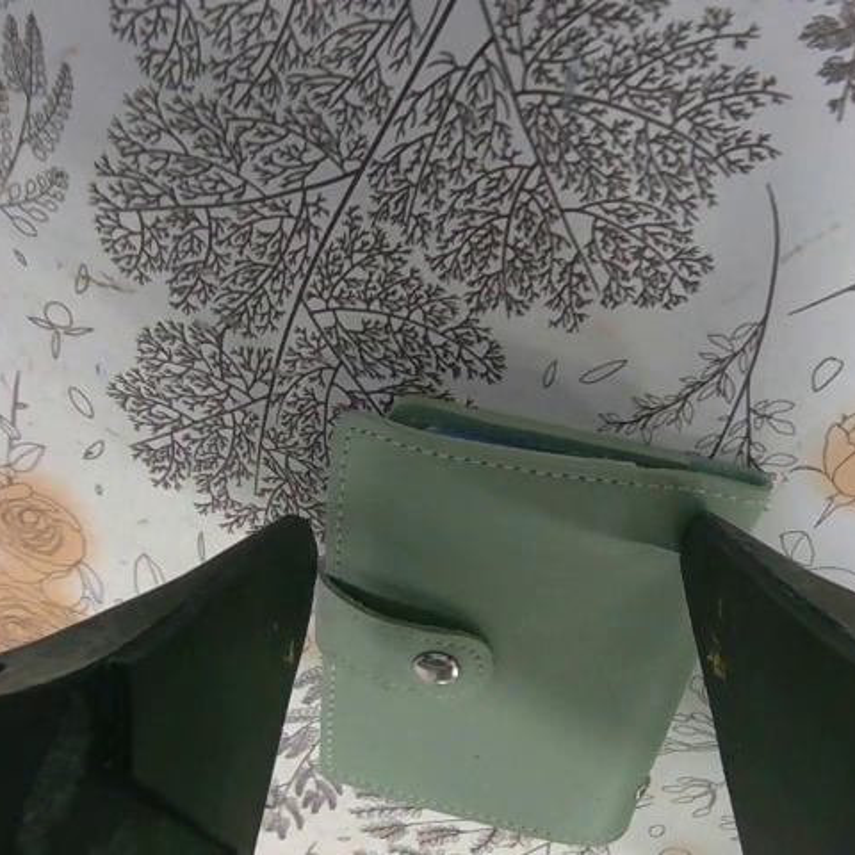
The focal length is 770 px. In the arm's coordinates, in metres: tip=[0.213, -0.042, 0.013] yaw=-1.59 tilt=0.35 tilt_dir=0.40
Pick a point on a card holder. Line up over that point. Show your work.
Card holder: at (506, 636)
Where the gripper would land: (496, 530)
Error right in the image ≈ 0.002 m
Error up in the image ≈ -0.024 m
Image right, in the arm's axes = (cos(yaw), sin(yaw)) = (cos(-1.59), sin(-1.59)) = (-0.019, -1.000)
Image up, in the arm's axes = (-sin(yaw), cos(yaw)) = (1.000, -0.019)
Move = error right × image right + error up × image up = 0.002 × (-0.019, -1.000) + (-0.024) × (1.000, -0.019) = (-0.024, -0.002) m
Target = tip + move = (0.213, -0.042) + (-0.024, -0.002) = (0.189, -0.044) m
Length of the move = √((-0.024)² + (-0.002)²) = 0.024 m
Lined up before the move (within 0.02 m)? 0.024 ≥ 0.02, so no
